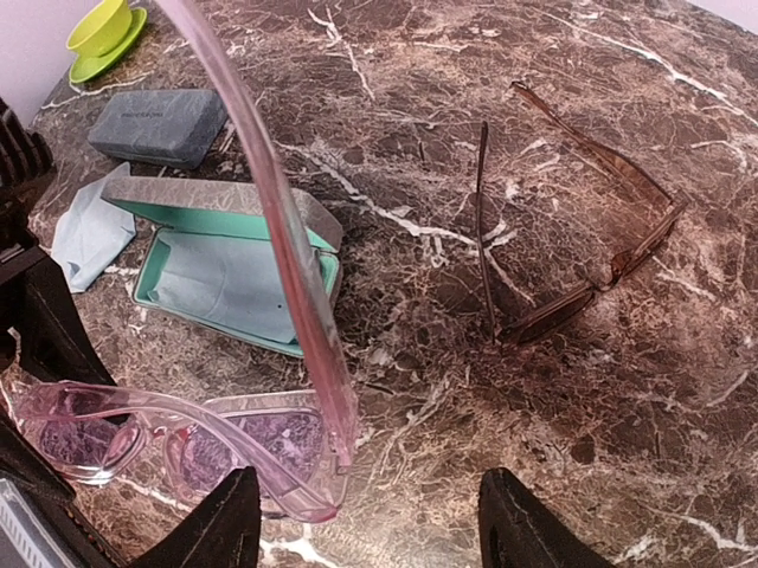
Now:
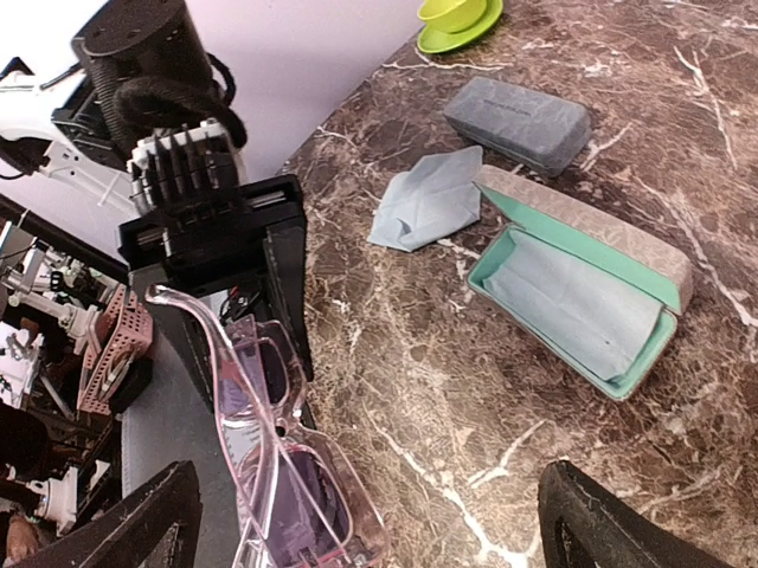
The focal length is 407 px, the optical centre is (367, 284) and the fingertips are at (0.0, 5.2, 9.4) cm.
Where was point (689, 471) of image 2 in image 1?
[416, 392]
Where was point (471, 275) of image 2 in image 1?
[136, 292]
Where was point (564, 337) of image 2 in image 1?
[237, 318]
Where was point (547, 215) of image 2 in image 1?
[167, 205]
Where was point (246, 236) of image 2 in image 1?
out of view
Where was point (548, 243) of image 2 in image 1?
[193, 232]
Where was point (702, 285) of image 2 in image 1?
[359, 216]
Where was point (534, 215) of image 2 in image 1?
[161, 210]
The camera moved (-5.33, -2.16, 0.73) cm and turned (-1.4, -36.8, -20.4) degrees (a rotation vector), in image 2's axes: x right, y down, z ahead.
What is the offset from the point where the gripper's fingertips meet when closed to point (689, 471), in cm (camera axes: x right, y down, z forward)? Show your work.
Same point in image 1: (416, 392)
Lens distortion: too large to triangulate
Estimated depth ≈ 16.9 cm
Right of the camera ≈ 18.9 cm
Down from the camera ≈ 11.0 cm
Offset = (right, down, depth) − fingertips = (18.9, 11.0, 16.9) − (0.0, 5.2, 9.4) = (18.9, 5.8, 7.5) cm
Would closing now pinch that exact spot? no
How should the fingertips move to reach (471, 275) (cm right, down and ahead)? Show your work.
Same point in image 1: (136, 292)
Lens distortion: too large to triangulate
Estimated depth ≈ 32.1 cm
Right of the camera ≈ 8.4 cm
Down from the camera ≈ -0.8 cm
Offset = (right, down, depth) − fingertips = (8.4, -0.8, 32.1) − (0.0, 5.2, 9.4) = (8.4, -6.0, 22.7) cm
Would closing now pinch that exact spot? no
